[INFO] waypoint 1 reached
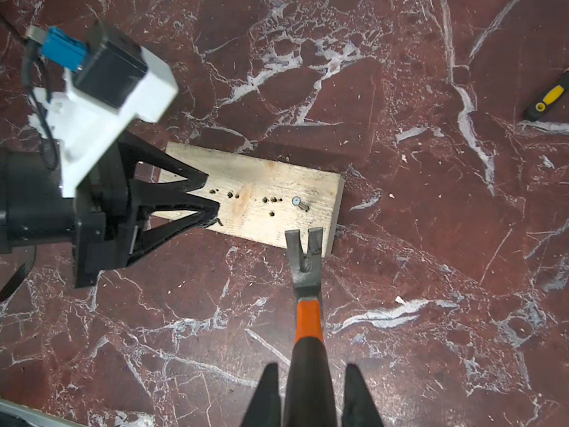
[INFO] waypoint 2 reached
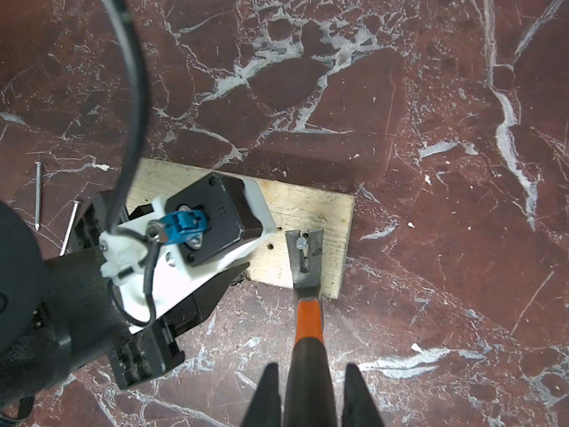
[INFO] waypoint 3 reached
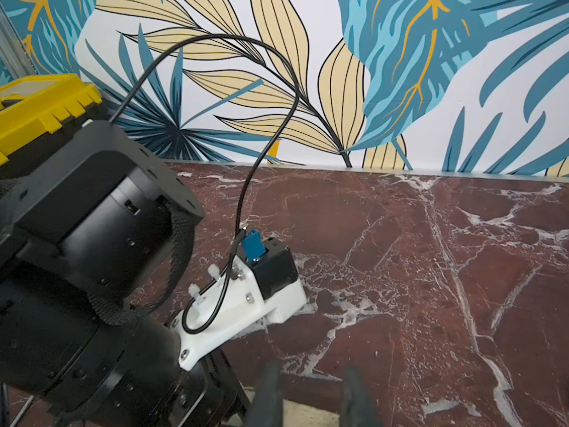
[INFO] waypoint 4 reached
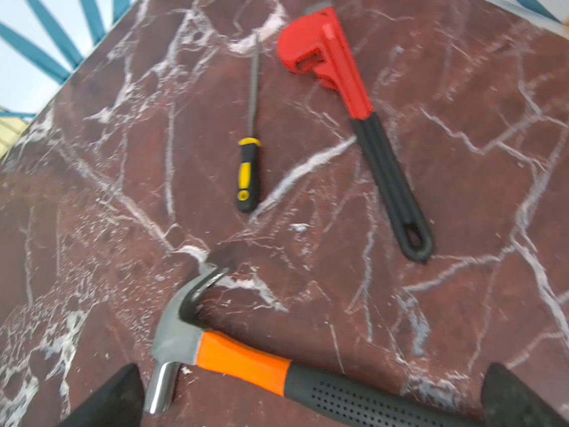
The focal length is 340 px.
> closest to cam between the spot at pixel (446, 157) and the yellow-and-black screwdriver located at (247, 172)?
the spot at pixel (446, 157)
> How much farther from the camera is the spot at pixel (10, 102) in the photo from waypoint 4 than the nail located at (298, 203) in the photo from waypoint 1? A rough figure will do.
11 cm
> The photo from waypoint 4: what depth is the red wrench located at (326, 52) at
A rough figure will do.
27 cm
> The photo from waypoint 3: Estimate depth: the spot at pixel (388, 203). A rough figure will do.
51 cm
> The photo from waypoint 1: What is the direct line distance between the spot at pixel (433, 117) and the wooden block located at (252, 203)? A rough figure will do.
21 cm
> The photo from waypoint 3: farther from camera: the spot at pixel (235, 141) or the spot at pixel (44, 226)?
the spot at pixel (235, 141)
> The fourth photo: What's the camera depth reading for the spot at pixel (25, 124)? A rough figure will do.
48 cm
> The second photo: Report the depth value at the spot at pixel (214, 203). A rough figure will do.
15 cm
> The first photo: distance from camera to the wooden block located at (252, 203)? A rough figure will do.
36 cm
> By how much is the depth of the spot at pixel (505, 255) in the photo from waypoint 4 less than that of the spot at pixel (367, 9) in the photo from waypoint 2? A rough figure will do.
9 cm
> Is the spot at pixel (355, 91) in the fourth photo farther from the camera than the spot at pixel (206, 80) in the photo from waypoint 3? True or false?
false
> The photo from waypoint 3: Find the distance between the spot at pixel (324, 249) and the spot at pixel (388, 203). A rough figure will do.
13 cm
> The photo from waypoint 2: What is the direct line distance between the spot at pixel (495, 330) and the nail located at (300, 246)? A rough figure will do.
19 cm
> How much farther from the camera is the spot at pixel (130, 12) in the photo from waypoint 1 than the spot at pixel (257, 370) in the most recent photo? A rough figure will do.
23 cm
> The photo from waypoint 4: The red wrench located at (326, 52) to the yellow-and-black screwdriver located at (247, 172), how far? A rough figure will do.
11 cm
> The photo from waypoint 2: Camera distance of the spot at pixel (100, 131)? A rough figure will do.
37 cm
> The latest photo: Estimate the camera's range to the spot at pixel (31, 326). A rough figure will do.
36 cm
